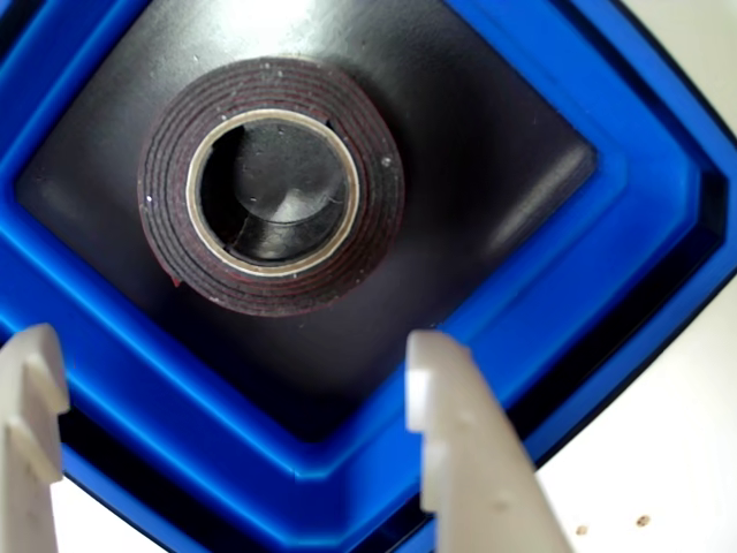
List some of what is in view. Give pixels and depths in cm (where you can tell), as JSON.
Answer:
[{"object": "red roll", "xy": [380, 220], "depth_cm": 13.1}, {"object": "blue box", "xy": [645, 173]}]

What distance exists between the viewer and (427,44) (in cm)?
13.6

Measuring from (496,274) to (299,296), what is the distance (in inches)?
4.23

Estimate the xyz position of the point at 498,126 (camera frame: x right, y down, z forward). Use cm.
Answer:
(7.1, -7.7, 14.5)

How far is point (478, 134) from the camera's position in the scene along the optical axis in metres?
0.146

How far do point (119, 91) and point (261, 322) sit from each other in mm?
138

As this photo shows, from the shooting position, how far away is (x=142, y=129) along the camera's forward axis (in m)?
0.145

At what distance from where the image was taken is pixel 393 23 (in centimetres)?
13.3

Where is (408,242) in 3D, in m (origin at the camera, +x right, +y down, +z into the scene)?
(0.026, -0.018, 0.156)

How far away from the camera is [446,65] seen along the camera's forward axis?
0.139 m

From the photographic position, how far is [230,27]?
134 millimetres

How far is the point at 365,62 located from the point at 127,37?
4.61 inches

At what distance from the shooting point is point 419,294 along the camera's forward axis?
16.0 centimetres

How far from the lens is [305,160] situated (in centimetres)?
14.3

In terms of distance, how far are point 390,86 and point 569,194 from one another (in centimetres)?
10.9
